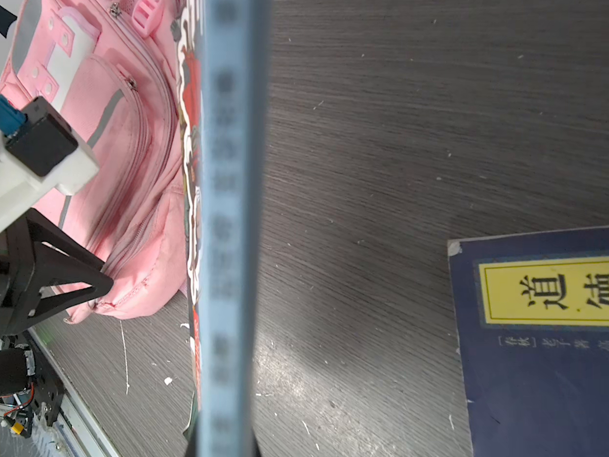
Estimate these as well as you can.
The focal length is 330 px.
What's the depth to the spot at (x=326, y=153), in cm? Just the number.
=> 26.3
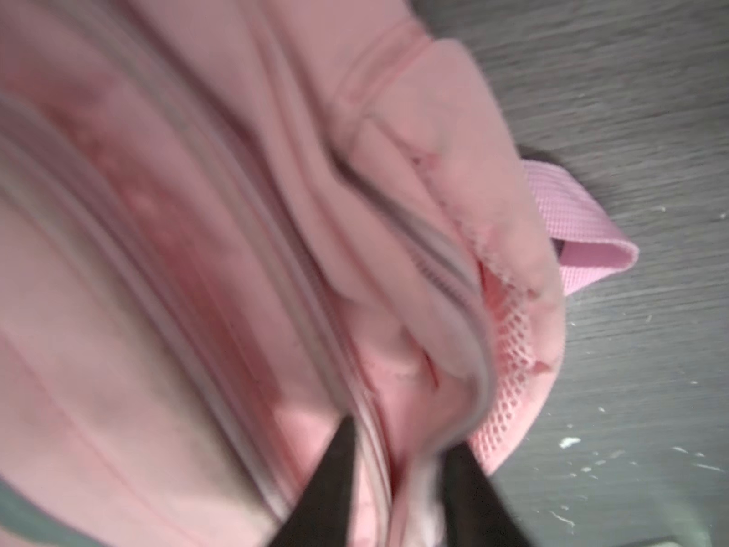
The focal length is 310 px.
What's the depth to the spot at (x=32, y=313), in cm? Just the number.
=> 8.2
